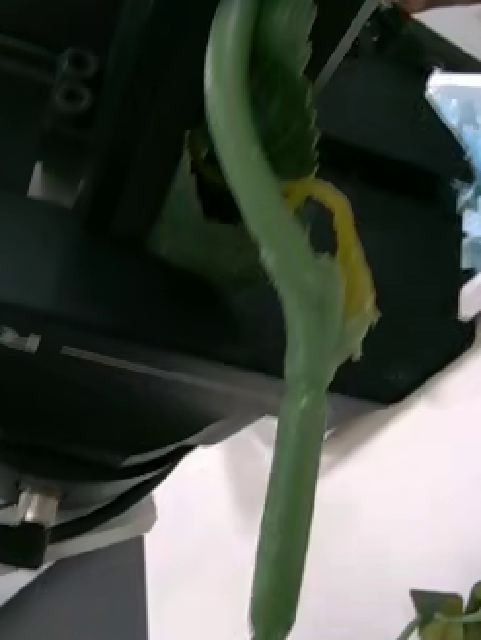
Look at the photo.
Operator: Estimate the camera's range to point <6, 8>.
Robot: around 12.5 centimeters
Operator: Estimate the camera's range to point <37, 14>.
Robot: around 12.7 centimeters
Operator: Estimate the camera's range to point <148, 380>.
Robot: around 13.1 centimeters
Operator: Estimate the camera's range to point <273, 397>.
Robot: around 13.1 centimeters
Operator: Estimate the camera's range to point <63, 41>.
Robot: around 12.7 centimeters
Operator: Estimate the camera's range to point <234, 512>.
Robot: around 70.4 centimeters
